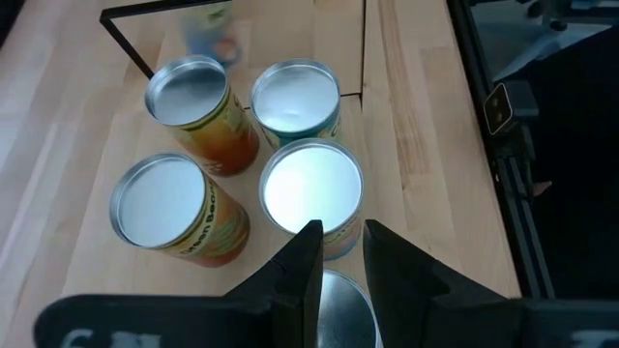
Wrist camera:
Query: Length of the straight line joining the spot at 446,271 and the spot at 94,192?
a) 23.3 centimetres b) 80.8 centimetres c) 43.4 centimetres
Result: c
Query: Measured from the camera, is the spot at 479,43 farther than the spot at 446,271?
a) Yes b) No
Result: a
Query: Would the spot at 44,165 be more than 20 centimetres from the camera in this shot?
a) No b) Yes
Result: b
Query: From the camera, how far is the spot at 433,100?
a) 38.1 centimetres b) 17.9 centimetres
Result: a
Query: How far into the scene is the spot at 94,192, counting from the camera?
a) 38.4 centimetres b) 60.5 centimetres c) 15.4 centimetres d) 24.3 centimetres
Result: a
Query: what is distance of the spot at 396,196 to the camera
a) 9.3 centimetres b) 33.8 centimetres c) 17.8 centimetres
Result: b
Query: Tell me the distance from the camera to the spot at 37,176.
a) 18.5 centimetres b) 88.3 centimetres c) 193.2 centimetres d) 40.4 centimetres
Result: d
